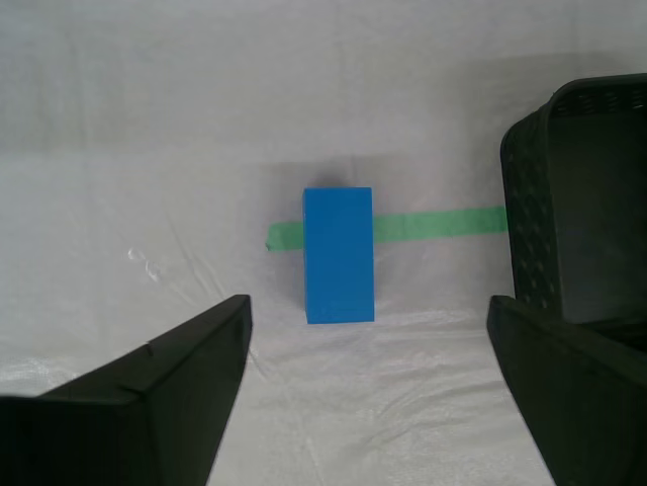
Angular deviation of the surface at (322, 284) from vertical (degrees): 89
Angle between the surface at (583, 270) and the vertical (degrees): 89
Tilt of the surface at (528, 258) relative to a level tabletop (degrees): 86
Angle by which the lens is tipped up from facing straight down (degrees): 5
